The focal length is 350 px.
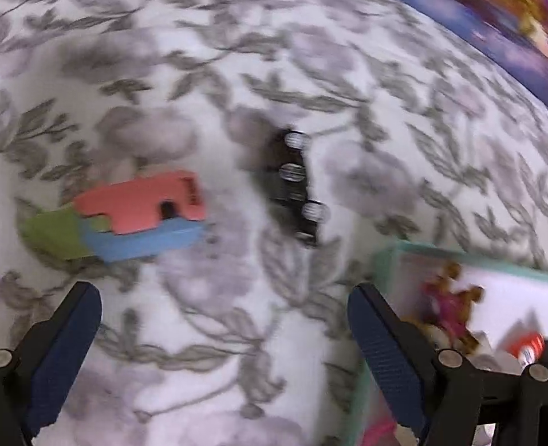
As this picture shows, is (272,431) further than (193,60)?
No

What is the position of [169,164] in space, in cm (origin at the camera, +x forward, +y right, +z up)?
(21.0, -6.5, 3.6)

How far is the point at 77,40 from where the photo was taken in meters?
0.21

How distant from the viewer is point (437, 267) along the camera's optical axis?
233mm

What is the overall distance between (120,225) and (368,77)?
22.7cm

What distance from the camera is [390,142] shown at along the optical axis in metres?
0.26

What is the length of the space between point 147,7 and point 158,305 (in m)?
0.24

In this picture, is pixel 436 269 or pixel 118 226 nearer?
pixel 118 226

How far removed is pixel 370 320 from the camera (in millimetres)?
106

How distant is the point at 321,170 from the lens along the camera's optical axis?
0.24 metres

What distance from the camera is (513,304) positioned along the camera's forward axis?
250 millimetres

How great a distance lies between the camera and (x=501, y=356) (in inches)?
7.90

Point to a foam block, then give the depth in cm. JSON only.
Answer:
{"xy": [132, 220], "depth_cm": 17.6}

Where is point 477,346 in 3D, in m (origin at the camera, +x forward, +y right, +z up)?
(0.195, 0.137, -0.083)

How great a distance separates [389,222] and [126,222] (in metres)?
0.17

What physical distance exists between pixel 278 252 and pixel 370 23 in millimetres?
253

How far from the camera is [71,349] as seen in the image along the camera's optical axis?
0.271 feet

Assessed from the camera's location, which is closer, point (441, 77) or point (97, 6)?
point (97, 6)
